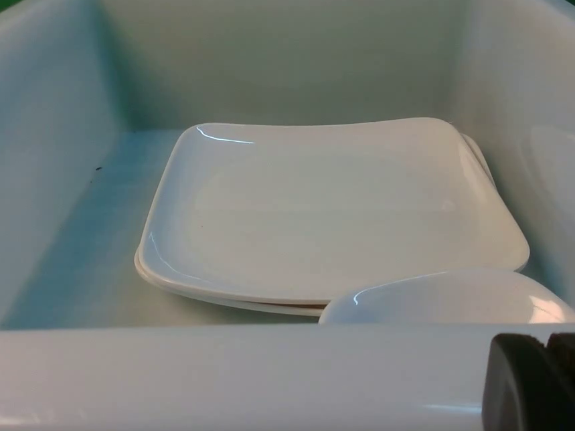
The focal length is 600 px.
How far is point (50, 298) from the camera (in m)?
0.396
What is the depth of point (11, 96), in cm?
39.5
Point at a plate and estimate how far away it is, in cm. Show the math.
Position in the image: (326, 213)
Opposite edges: (145, 222), (510, 213)
Size in the image = sqrt((510 - 145)**2 + (222 - 213)**2) = 365 px
Physical size ~ 25.2 cm
Depth = focal length * physical size / size in the image = 600 * 25.2 / 365 = 41.4 cm
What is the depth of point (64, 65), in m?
0.472
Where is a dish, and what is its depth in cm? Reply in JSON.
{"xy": [454, 298], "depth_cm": 32.0}
